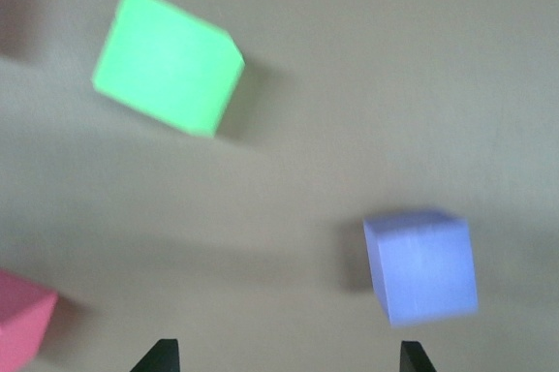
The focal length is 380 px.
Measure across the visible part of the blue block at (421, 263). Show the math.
True span ≈ 8.1 cm
Opposite edges: (413, 211), (430, 320)
Apparent span = √((430 - 413)² + (320 - 211)²) = 110 px
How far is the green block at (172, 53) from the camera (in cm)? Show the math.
True span ≈ 6.2 cm
Opposite edges: (145, 114), (191, 14)
Apparent span = √((191 - 145)² + (114 - 14)²) = 110 px
Depth = focal length × true span / apparent span = 380 × 6.2 / 110 = 21.4 cm
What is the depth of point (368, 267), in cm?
30.2
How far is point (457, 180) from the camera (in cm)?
29.0
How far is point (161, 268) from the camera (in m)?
0.299
